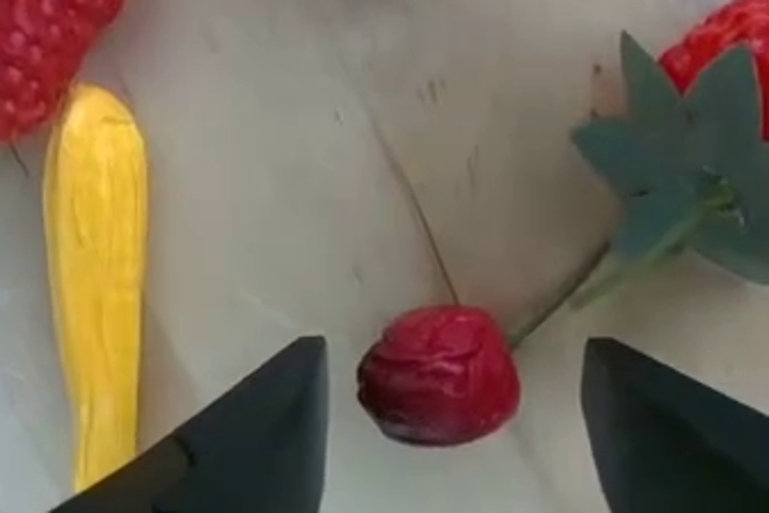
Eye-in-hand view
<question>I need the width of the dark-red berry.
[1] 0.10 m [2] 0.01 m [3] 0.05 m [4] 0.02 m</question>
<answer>[4]</answer>
